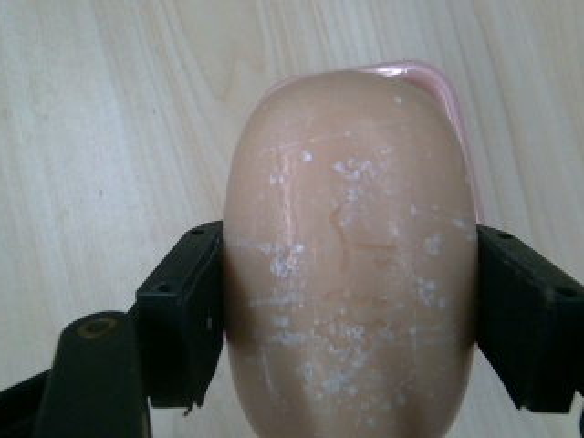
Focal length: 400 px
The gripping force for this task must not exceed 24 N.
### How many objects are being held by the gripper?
One object is being held by the gripper.

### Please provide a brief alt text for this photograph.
A smooth, tan, rounded object with white marks is held by a black gripper above a light wood-grain surface.

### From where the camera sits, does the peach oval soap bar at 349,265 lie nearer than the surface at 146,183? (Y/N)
Y

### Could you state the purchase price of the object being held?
The price of the held object cannot be determined from the photograph.

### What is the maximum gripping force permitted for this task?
The maximum permitted gripping force is 24 N.

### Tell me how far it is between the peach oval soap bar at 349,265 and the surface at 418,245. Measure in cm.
About 1.3cm

